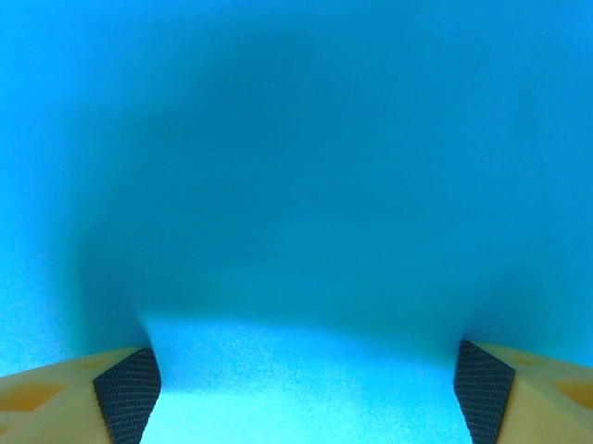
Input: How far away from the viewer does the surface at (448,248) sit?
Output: It's about 0.077 m away.
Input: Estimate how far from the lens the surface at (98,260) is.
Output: About 0.076 m from the camera.
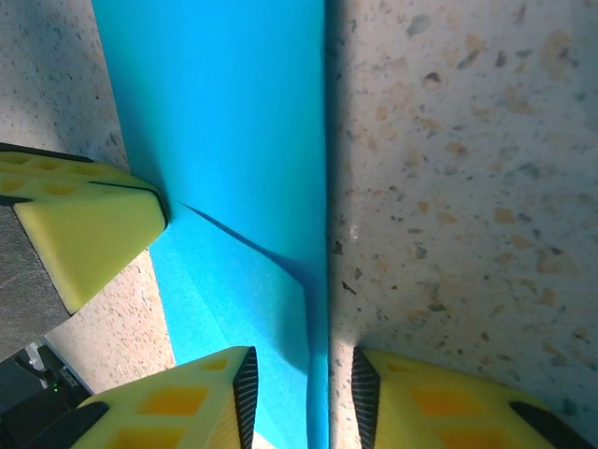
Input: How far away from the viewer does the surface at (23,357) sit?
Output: It's about 0.447 m away.
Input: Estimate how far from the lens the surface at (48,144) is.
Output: About 0.191 m from the camera.
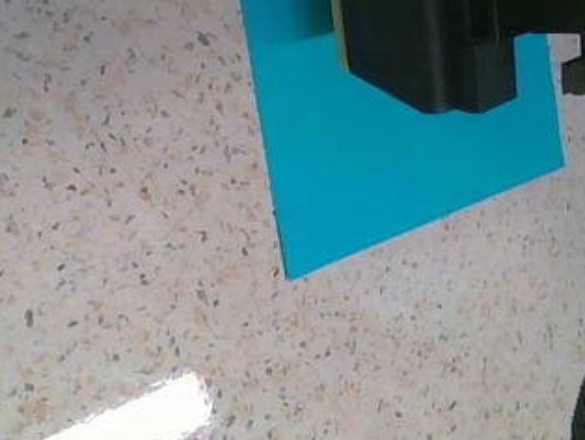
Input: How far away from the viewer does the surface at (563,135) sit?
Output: It's about 0.371 m away.
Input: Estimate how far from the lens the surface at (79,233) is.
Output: About 0.196 m from the camera.
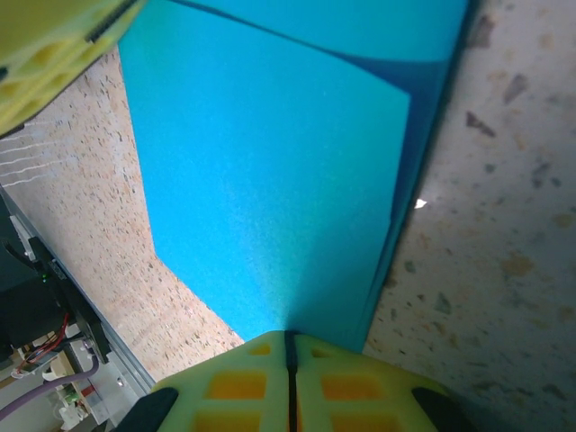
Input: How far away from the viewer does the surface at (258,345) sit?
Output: It's about 0.081 m away.
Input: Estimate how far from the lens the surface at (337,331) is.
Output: About 0.078 m from the camera.
